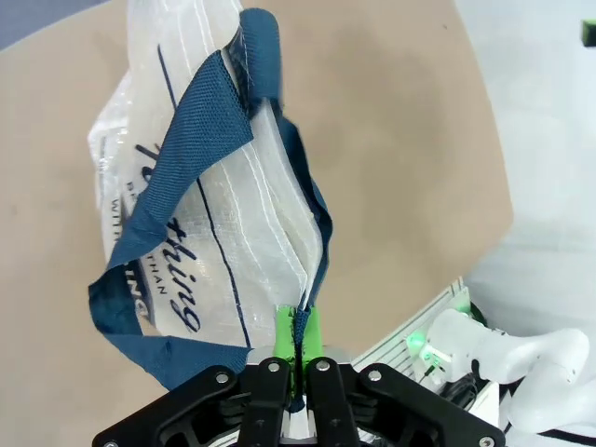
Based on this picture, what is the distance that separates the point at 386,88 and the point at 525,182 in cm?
48.4

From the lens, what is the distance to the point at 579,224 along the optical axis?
0.62 m

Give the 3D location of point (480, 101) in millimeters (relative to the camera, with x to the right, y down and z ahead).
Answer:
(360, -287, 588)

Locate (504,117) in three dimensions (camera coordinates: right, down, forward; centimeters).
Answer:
(47.1, -29.0, 66.3)

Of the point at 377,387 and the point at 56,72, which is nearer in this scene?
the point at 377,387

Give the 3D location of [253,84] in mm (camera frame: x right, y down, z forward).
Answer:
(-21, -66, 130)

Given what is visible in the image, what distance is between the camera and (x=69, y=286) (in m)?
0.32

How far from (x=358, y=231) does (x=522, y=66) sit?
1.831 ft

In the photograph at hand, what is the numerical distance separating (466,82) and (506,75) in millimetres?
161

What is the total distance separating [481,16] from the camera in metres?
0.57

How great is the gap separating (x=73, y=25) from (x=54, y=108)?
10.9cm

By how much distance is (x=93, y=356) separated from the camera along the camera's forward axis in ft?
1.11

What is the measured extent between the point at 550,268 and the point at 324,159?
72.4cm

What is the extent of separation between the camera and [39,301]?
303mm

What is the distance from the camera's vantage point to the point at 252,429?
0.242ft

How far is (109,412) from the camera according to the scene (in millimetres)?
349

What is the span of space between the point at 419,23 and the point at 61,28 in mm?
565

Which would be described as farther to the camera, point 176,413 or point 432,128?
point 432,128

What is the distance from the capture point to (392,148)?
1.618ft

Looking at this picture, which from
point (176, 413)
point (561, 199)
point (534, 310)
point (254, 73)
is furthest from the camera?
point (534, 310)

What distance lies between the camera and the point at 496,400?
3.022 ft

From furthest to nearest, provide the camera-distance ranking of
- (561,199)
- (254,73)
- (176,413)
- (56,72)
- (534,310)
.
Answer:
1. (534,310)
2. (561,199)
3. (56,72)
4. (254,73)
5. (176,413)

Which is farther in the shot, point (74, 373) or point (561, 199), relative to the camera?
point (561, 199)
